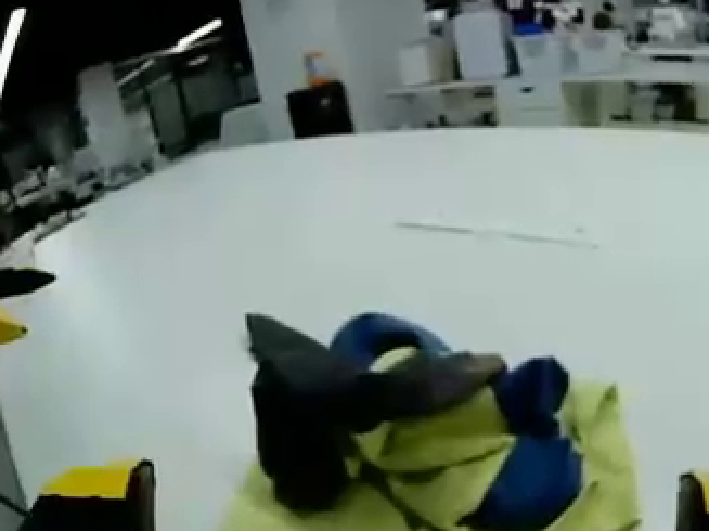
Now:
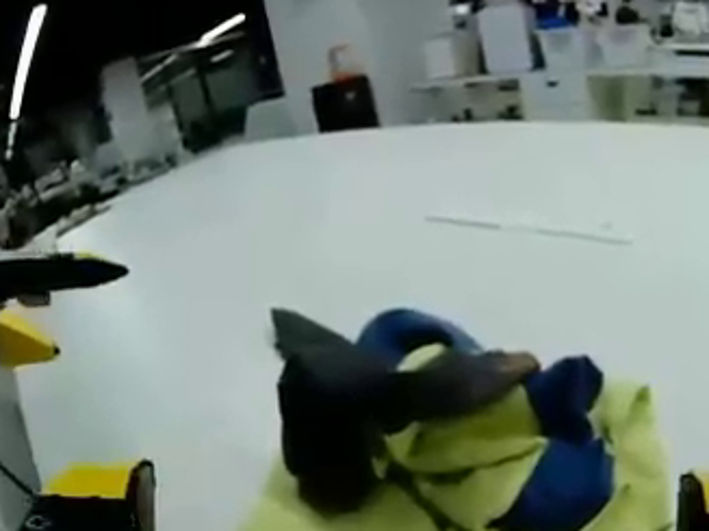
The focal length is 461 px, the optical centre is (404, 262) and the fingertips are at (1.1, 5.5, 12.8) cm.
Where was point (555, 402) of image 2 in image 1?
[522, 402]
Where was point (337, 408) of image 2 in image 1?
[309, 410]
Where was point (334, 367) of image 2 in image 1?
[307, 370]
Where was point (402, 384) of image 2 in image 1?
[373, 386]
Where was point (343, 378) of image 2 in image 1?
[316, 381]
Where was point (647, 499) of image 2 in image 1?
[615, 496]
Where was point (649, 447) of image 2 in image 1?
[616, 445]
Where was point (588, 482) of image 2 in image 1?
[556, 479]
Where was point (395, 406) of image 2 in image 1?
[366, 407]
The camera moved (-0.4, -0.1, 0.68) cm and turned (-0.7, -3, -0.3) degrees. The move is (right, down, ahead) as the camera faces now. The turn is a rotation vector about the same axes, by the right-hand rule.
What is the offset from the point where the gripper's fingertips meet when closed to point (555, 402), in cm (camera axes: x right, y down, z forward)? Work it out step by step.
In image 1: (522, 402)
Lens distortion: too large to triangulate
Depth by eye ≈ 22.2 cm
Right of the camera ≈ 7.8 cm
Down from the camera ≈ 7.3 cm
From the fingertips = (right, down, depth) - fingertips = (7.8, 7.3, 22.2) - (1.1, 5.5, 12.8) = (6.7, 1.8, 9.4) cm
Between the fingers? no
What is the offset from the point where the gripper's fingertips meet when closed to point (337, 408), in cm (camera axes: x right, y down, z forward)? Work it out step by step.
In image 1: (309, 410)
Lens distortion: small
With the camera's turn undone = (309, 410) rotated by (0.7, 3, 0.3) degrees = (333, 402)
Disparity in y = 402 - 408 = -6 px, too small to triangulate
Depth by eye ≈ 21.6 cm
Right of the camera ≈ -3.3 cm
Down from the camera ≈ 7.2 cm
From the fingertips = (right, down, depth) - fingertips = (-3.3, 7.2, 21.6) - (1.1, 5.5, 12.8) = (-4.4, 1.7, 8.8) cm
Between the fingers? no
